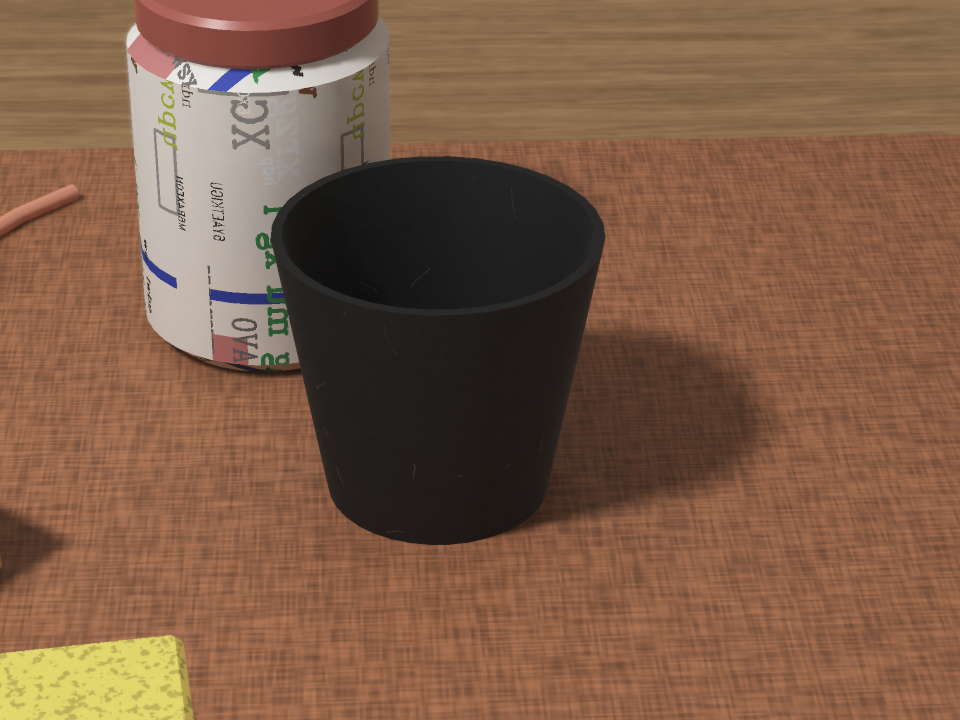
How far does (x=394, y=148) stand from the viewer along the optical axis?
89.4 centimetres

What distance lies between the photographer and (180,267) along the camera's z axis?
2.435 ft

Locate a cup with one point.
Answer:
(437,380)

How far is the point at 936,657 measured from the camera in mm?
641

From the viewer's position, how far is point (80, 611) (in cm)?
65.4

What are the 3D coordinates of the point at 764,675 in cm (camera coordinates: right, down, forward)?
(7.4, 8.2, 63.3)

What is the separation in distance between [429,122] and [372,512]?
1.781 metres

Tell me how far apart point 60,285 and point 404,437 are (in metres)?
0.195

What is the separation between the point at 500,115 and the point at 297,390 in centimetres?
172.5

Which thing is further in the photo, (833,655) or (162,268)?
(162,268)

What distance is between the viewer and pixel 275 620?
0.651 metres

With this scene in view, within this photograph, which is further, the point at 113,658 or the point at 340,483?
the point at 340,483

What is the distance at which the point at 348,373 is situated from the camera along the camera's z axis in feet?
2.130

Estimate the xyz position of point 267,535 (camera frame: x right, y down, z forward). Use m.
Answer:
(-0.060, 0.049, 0.685)

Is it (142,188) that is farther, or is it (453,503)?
(142,188)

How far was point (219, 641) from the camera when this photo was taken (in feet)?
2.111

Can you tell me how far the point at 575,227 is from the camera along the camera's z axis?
0.683 m

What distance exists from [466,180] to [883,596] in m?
0.168
